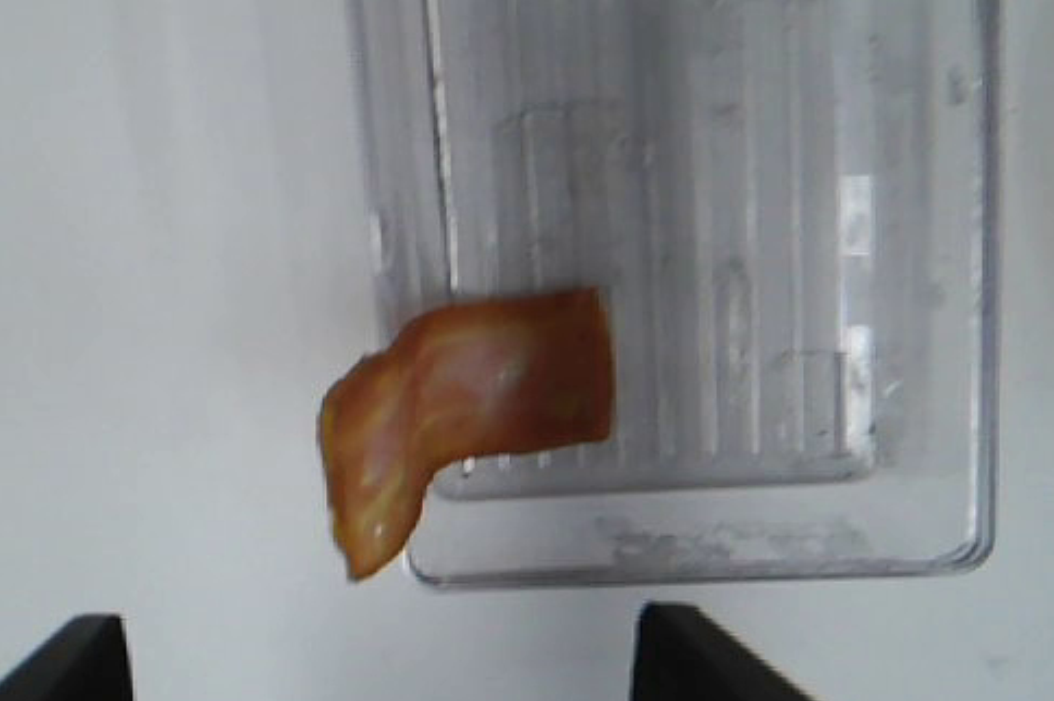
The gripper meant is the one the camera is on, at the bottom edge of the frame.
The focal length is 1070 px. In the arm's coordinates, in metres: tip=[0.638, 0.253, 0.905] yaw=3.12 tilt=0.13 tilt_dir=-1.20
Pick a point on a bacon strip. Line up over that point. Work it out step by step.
Bacon strip: pixel (508, 375)
Going straight down, the gripper lands at: (393, 429)
Offset right in the image ≈ 0.029 m
Offset up in the image ≈ -0.001 m
Image right, in the arm's axes = (cos(yaw), sin(yaw)) = (cos(3.12), sin(3.12)) = (-1.000, 0.022)
Image up, in the arm's axes = (-sin(yaw), cos(yaw)) = (-0.022, -1.000)
Move = offset right × image right + offset up × image up = 0.029 × (-1.000, 0.022) + (-0.001) × (-0.022, -1.000) = (-0.029, 0.002) m
Goal = tip + move = (0.638, 0.253) + (-0.029, 0.002) = (0.609, 0.255) m
Length of the move = √((-0.029)² + 0.002²) = 0.029 m
Lined up before moving (within 0.02 m)? 0.029 ≥ 0.02, so no
